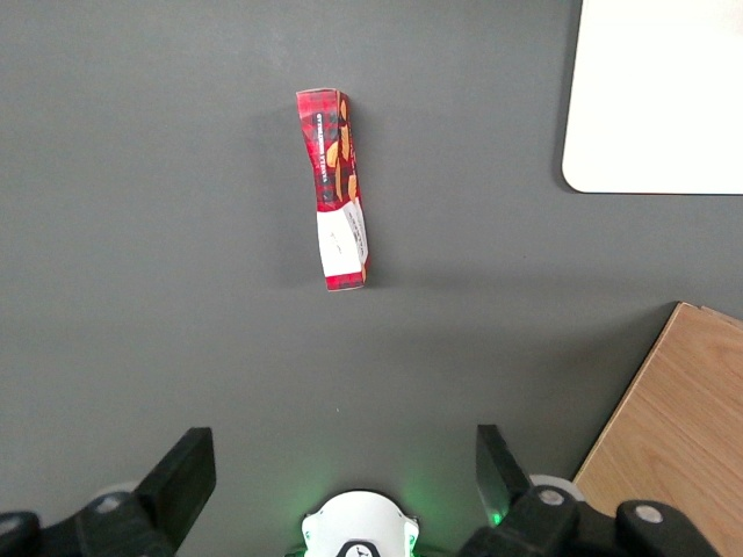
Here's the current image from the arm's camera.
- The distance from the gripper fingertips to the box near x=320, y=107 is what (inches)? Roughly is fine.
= 15
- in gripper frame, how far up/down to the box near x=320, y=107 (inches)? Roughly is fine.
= up 7
